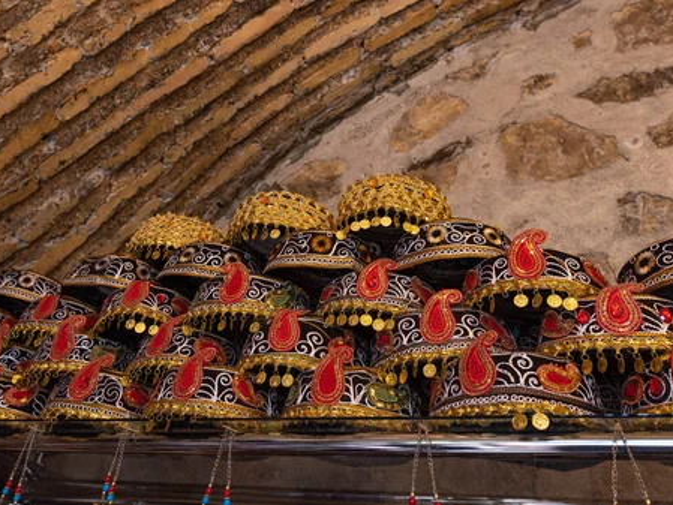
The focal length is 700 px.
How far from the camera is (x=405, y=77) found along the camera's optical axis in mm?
3005

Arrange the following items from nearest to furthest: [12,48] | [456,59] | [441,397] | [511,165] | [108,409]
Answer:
[441,397]
[108,409]
[12,48]
[511,165]
[456,59]

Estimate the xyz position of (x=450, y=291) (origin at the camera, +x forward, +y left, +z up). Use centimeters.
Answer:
(131, -21, -7)

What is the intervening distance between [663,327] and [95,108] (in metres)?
1.92

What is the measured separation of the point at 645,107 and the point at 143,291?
178 centimetres

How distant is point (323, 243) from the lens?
1.56 m

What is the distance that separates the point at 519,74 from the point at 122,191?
5.25ft

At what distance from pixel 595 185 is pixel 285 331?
4.38 ft

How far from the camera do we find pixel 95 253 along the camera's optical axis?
9.07ft

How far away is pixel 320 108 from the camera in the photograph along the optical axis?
2956 millimetres

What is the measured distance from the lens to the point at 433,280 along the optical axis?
5.23ft

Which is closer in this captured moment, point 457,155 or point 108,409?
point 108,409

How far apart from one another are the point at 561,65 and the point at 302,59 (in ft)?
3.22

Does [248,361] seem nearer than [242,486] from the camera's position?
Yes

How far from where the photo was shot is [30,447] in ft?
4.79

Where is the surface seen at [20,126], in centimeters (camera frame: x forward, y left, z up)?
(223, 103, 41)

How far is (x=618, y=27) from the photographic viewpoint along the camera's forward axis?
106 inches

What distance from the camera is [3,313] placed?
1900mm

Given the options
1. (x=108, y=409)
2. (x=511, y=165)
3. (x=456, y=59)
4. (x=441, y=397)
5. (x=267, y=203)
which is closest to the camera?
(x=441, y=397)

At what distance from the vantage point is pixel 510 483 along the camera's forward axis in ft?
5.50

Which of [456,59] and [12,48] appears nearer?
[12,48]

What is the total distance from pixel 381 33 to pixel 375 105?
0.31 meters

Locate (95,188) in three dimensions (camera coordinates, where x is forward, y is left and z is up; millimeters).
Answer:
(2597, 909, 243)
